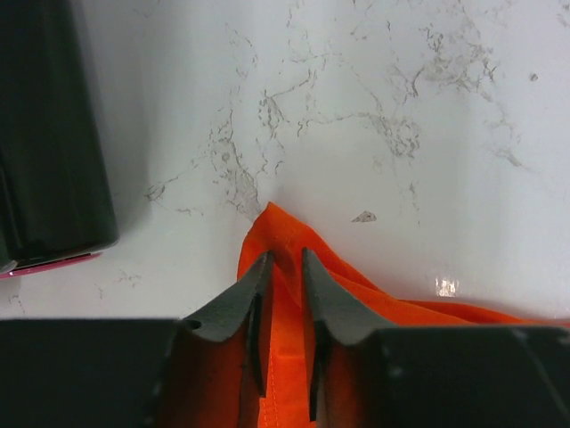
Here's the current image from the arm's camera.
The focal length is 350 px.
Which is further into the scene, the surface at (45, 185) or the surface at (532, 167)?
The surface at (532, 167).
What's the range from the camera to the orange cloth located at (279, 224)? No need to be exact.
18 cm.
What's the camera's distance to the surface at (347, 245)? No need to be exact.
18 cm.
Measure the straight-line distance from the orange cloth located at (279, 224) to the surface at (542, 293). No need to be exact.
13 cm.
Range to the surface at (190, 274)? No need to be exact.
19 cm.
